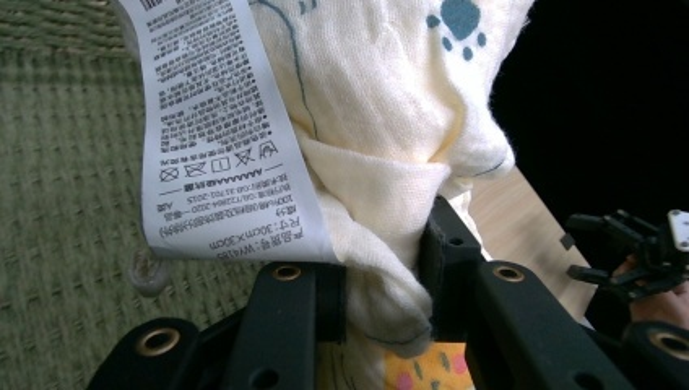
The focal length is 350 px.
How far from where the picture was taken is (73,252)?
0.223m

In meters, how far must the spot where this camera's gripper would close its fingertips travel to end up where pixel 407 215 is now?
0.031

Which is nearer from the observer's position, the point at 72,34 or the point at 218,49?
the point at 218,49

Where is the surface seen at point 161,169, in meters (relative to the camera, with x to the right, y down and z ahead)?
(-0.041, -0.006, 0.078)

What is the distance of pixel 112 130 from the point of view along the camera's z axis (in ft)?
0.901

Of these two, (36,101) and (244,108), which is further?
(36,101)

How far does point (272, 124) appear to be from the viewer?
0.079m

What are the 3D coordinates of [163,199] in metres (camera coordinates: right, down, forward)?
(-0.039, 0.001, 0.076)

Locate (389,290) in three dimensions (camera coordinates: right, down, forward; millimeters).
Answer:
(10, 21, 79)

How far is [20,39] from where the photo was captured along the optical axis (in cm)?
26.4

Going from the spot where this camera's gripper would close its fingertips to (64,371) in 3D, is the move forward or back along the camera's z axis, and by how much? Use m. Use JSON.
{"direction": "forward", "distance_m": 0.080}

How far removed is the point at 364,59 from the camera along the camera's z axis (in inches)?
3.02

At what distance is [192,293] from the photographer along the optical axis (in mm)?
250

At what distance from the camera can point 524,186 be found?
2.068ft

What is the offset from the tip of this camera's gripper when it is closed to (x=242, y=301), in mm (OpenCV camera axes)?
(-87, 73, 154)

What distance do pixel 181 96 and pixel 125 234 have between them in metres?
0.205

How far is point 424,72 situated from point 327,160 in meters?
0.030

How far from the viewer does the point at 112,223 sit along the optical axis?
24.4 cm

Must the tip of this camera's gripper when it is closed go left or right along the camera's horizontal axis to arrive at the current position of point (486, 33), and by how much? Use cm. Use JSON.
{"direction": "right", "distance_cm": 2.5}

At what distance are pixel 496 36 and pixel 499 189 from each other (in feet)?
1.754

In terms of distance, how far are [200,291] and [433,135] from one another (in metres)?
0.228

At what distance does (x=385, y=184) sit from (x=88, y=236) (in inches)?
9.30

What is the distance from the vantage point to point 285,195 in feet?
0.251

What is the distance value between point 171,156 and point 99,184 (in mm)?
219
